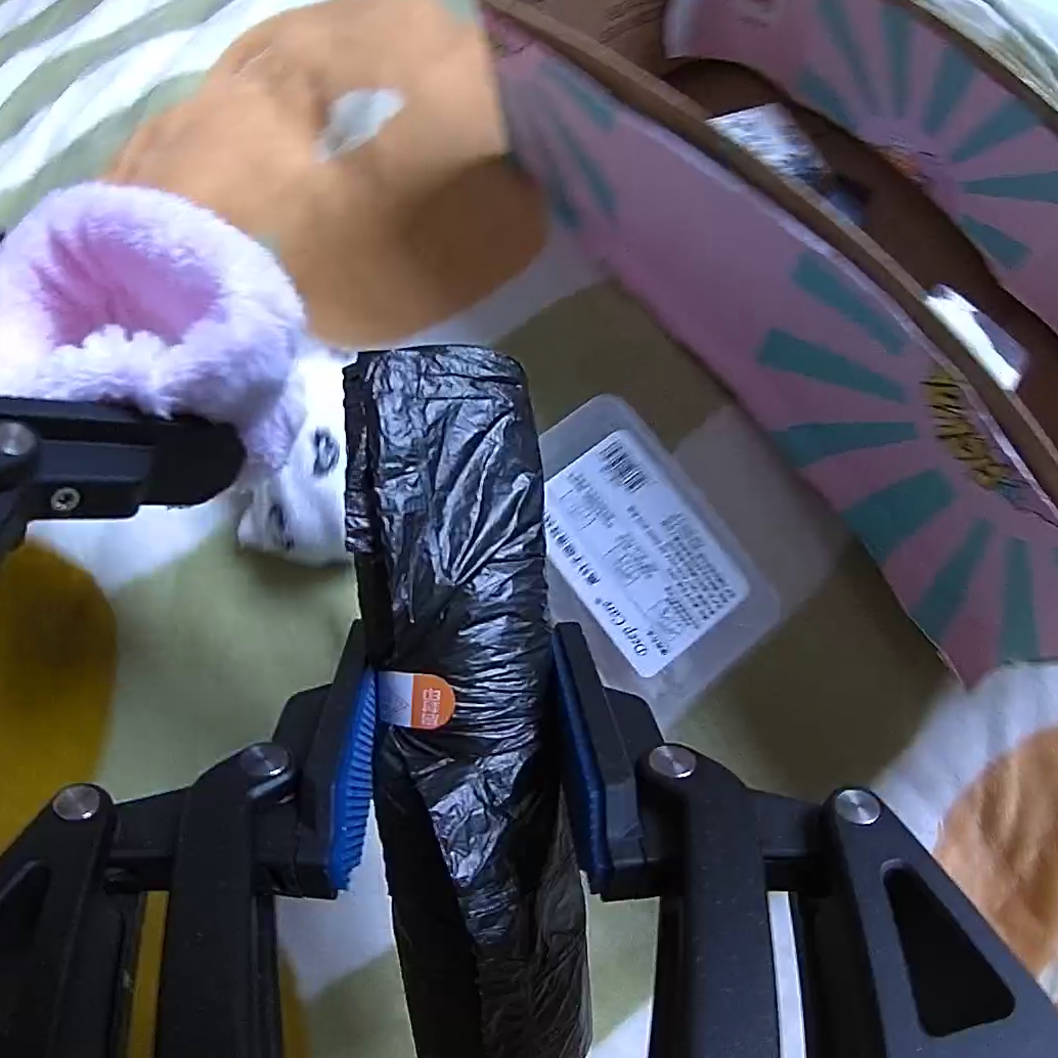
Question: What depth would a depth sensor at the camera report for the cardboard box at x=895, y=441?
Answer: 158 millimetres

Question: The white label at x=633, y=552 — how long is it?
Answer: 64 millimetres

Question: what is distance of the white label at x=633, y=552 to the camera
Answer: 176 millimetres

